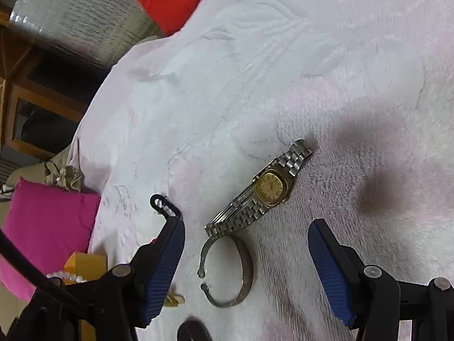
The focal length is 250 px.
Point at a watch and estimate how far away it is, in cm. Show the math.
Position in the image: (272, 185)
Endpoints: (251, 182), (273, 207)
Size in pixels = √((273 - 251)² + (207 - 182)²) = 33 px
Real size ≈ 2.5 cm
Distance from the camera = focal length · real size / size in pixels = 250 · 2.5 / 33 = 18.9 cm
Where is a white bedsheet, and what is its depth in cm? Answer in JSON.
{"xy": [395, 31], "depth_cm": 14.1}
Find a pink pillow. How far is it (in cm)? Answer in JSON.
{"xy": [50, 222], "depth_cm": 51.1}
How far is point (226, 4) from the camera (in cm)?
37.4
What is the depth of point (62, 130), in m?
0.89
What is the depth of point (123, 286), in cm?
6.6
